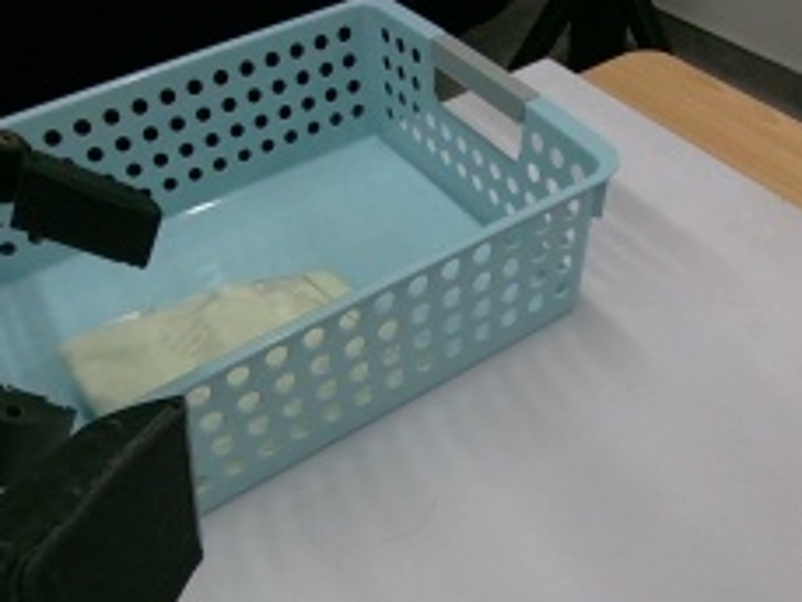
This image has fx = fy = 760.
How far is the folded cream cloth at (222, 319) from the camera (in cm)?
33.9
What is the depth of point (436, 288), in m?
0.29
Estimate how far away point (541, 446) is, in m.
0.32
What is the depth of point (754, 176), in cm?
45.2
